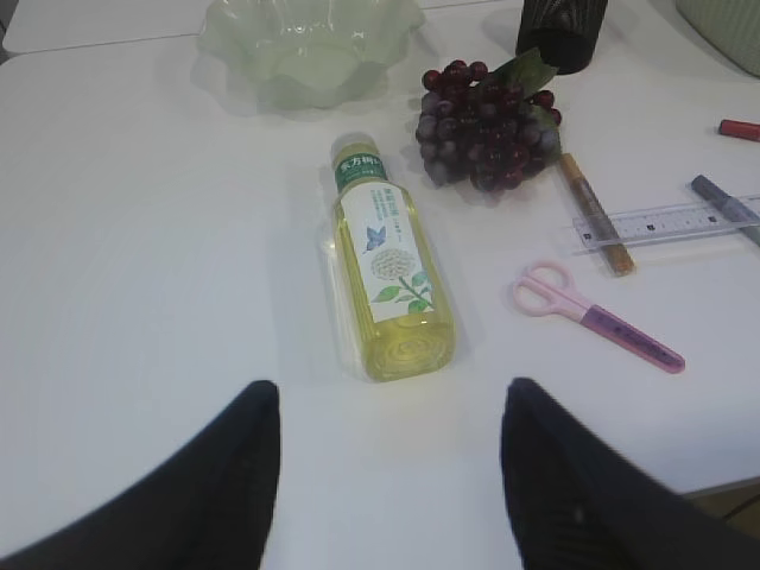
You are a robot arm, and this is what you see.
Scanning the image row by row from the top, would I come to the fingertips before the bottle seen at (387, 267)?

No.

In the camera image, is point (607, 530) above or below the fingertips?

Below.

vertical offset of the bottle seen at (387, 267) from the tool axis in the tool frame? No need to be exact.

Down: 6 cm.

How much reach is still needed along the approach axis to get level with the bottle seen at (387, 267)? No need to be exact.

24 cm.

